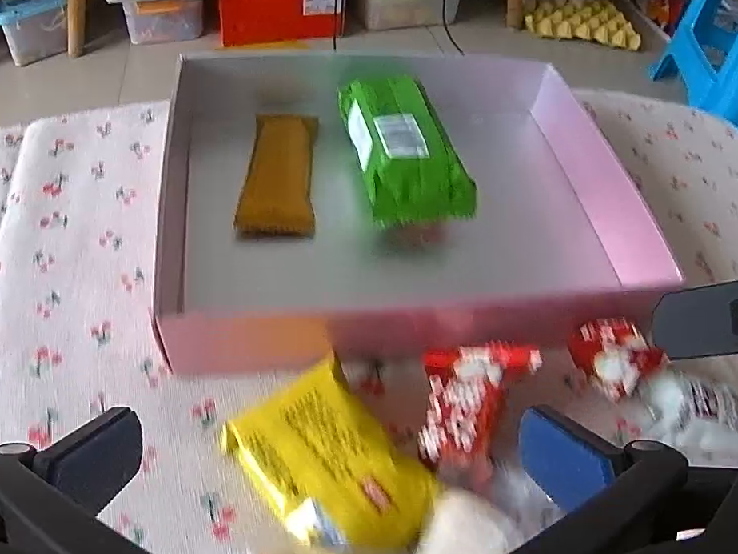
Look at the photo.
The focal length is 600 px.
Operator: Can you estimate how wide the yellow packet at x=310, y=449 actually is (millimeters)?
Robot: 52 millimeters
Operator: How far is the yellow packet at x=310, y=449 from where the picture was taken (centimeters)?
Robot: 22.0 centimeters
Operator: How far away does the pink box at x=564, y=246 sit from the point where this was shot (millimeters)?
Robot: 326 millimeters
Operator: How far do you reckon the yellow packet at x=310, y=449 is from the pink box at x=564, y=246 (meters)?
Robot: 0.196 meters
